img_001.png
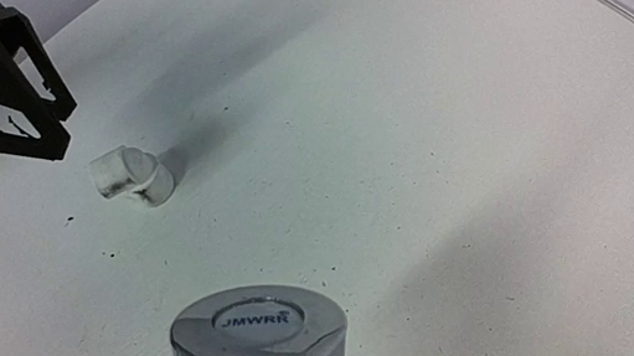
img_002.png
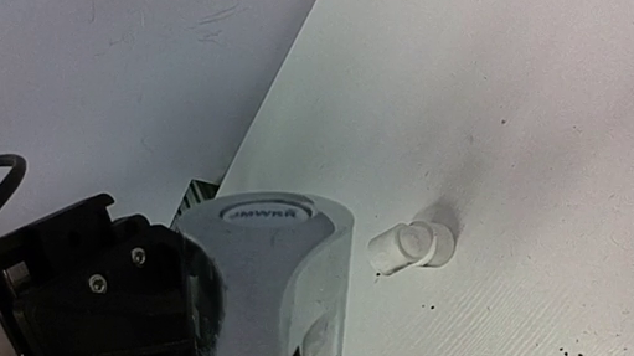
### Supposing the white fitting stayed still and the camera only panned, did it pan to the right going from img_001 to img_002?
no

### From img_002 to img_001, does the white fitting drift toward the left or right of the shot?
left

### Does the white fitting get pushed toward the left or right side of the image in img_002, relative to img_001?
right

